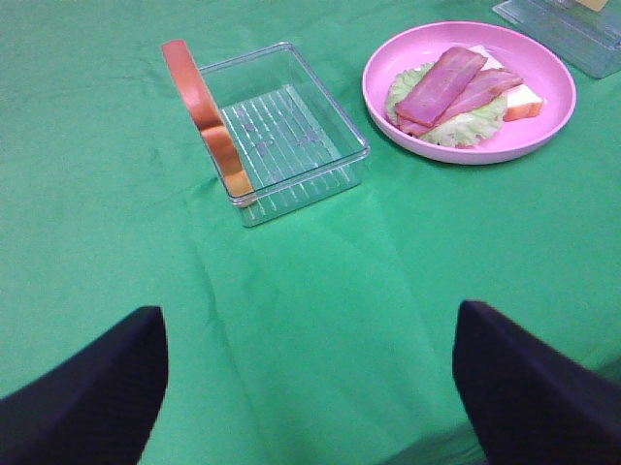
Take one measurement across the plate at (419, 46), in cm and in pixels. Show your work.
Real span ≈ 20.8 cm
Edge pixels: (363, 93), (575, 93)
Apparent span = 575 - 363 = 212 px
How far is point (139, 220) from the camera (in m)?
0.452
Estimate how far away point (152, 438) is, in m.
0.334
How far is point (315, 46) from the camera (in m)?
0.604
